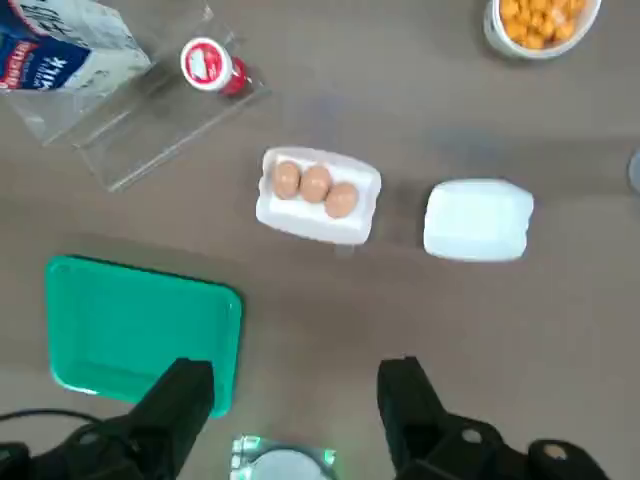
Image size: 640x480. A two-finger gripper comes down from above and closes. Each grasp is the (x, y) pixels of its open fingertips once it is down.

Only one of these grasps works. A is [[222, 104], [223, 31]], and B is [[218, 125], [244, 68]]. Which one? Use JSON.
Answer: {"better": "A", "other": "slips"}

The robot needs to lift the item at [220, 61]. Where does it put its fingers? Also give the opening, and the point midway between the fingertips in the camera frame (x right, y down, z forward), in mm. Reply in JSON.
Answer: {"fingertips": [[204, 98], [222, 36]], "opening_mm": 78, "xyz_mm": [-138, -221, 482]}

